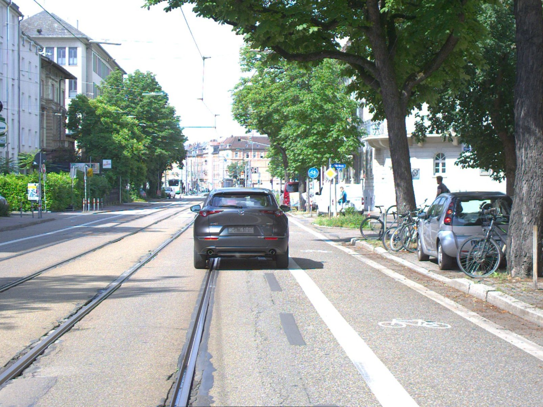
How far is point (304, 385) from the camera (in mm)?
9064

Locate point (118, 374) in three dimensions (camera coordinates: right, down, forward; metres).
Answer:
(-1.26, 1.40, 9.58)

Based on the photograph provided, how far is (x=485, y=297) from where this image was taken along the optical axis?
16.9 meters

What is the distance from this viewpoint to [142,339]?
11.8 m

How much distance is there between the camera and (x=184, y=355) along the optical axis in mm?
10661

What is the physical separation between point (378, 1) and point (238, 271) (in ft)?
34.8

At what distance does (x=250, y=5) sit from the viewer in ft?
97.7

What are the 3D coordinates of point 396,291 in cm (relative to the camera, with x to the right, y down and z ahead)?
(192, 135, 1791)

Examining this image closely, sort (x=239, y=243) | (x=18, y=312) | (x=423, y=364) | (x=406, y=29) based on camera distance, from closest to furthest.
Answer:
(x=423, y=364), (x=18, y=312), (x=239, y=243), (x=406, y=29)

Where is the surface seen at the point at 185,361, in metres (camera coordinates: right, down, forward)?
(-0.76, 1.39, 10.28)

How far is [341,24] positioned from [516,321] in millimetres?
16776

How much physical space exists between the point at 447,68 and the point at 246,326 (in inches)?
702

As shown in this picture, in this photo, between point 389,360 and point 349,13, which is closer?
point 389,360

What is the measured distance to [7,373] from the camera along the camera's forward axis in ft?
31.7

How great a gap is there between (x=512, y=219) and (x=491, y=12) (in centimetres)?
1475

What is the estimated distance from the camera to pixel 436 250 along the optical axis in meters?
24.2

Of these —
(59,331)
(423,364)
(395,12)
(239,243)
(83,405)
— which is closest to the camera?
(83,405)

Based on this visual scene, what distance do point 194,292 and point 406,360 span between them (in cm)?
700

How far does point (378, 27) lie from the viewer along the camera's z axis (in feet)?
97.2

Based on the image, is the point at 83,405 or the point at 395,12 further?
the point at 395,12

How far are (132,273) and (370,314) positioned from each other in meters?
7.58

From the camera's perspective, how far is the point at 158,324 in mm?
13152

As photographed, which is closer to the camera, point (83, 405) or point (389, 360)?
point (83, 405)
